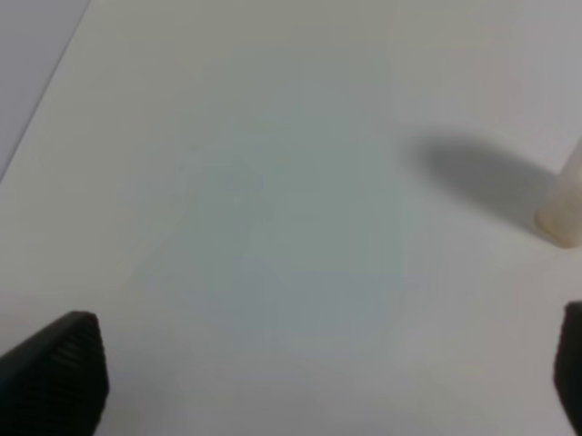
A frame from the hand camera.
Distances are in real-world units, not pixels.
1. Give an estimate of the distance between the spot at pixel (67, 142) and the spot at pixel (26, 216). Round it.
0.08 m.
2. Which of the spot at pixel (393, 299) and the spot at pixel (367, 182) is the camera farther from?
The spot at pixel (367, 182).
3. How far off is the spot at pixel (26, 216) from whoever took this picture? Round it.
0.44 m.
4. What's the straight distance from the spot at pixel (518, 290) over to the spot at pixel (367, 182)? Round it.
0.14 m.
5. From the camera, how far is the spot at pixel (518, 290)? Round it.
0.39 m.
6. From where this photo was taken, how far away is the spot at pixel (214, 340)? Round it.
0.37 m.
